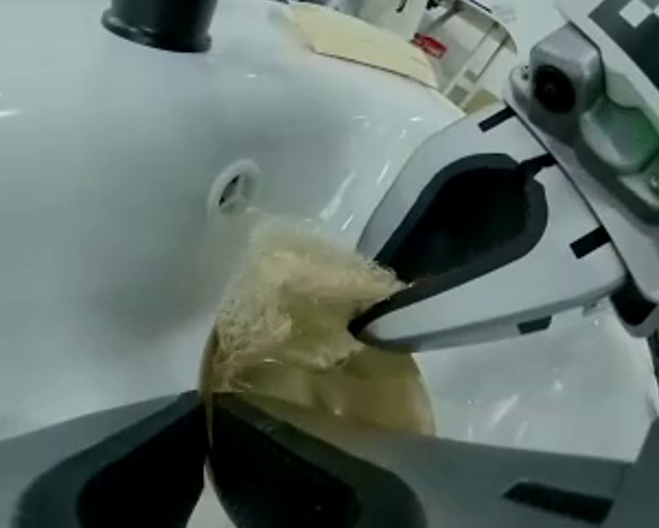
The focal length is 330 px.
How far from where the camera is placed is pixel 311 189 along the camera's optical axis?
154 millimetres

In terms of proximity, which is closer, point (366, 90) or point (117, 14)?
point (117, 14)

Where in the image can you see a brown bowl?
(382, 397)

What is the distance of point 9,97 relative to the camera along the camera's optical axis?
5.0cm

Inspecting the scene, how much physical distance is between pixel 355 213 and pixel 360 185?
0.053 ft

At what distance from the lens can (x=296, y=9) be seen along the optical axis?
0.188 meters

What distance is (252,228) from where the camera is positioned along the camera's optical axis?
0.440 feet

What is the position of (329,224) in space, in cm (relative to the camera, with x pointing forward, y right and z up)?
(16.7, 0.0, 1.9)

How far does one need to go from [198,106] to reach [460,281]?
0.364ft

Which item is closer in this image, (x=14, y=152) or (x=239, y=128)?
(x=14, y=152)

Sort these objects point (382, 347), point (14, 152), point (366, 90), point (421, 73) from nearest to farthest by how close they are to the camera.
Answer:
point (14, 152), point (382, 347), point (366, 90), point (421, 73)

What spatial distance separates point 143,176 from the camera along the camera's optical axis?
0.276 feet

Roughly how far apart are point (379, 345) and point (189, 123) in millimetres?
114

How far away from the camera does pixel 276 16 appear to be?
0.186 metres

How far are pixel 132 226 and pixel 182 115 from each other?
42 millimetres

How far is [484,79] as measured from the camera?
76.61 inches

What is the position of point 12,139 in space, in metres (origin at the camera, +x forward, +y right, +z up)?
(0.050, -0.073, 0.030)

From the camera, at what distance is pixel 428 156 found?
5.84 inches
